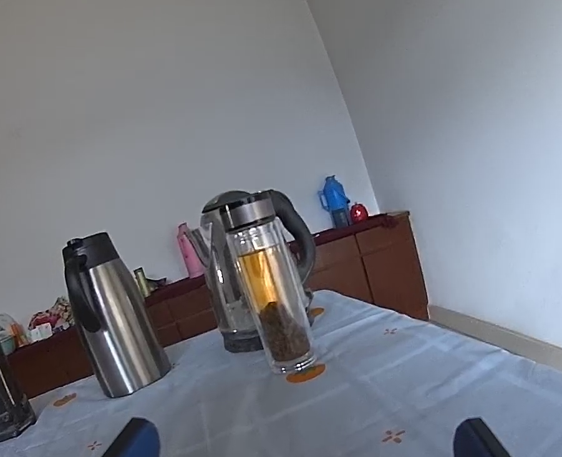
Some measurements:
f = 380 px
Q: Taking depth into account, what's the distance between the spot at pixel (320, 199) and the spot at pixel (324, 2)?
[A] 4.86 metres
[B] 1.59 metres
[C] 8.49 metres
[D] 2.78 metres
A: B
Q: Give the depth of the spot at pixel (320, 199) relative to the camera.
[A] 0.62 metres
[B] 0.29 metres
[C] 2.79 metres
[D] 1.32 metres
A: C
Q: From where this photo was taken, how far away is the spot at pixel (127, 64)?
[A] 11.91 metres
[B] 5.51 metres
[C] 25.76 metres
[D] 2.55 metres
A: D
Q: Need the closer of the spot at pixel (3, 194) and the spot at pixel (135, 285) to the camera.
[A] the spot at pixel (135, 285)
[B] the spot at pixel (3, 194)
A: A
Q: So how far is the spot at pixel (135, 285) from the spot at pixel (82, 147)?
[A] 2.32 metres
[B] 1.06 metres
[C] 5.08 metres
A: A
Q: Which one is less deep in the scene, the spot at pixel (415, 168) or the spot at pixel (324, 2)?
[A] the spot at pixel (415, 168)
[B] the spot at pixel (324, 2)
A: A
